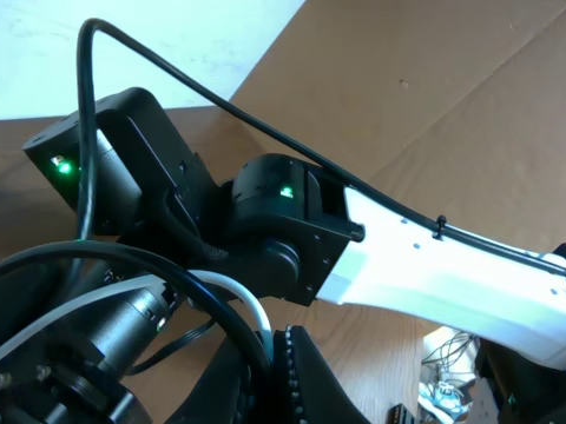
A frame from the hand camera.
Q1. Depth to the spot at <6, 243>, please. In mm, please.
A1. 406

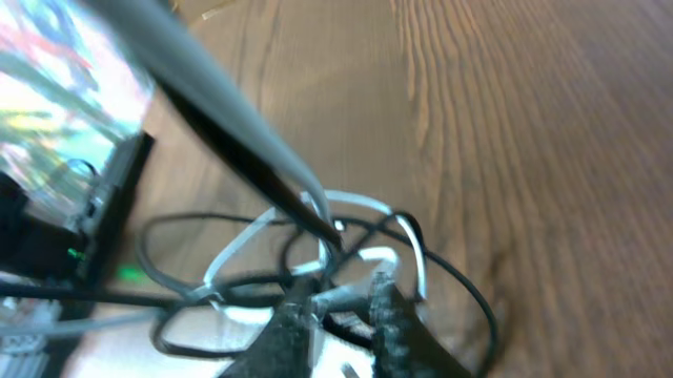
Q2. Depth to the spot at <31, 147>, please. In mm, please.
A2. 1112

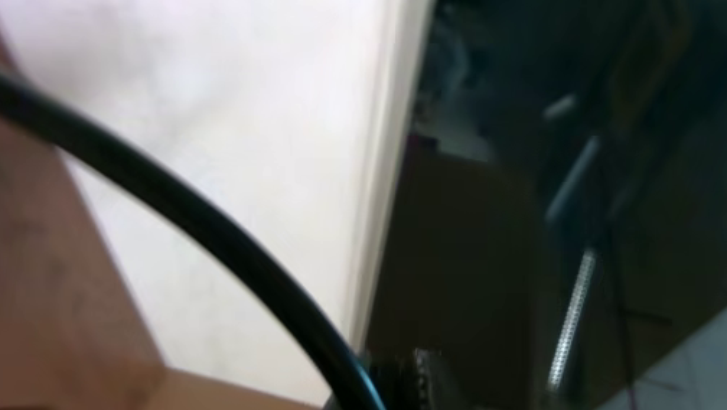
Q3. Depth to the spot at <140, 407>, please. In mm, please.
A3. 939

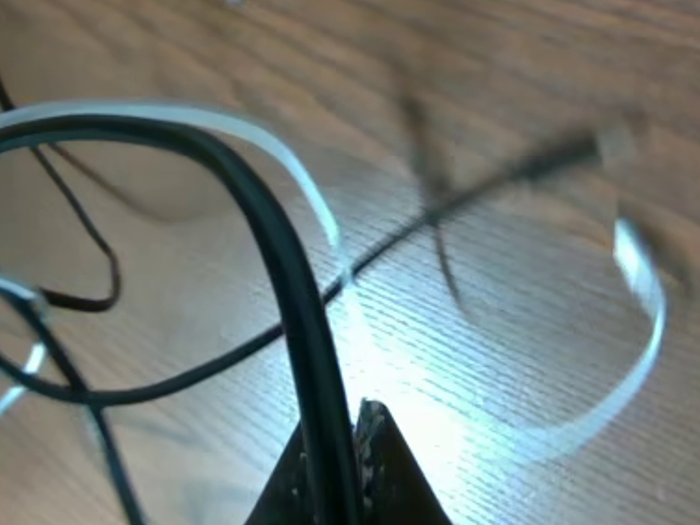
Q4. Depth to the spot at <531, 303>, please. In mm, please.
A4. 251

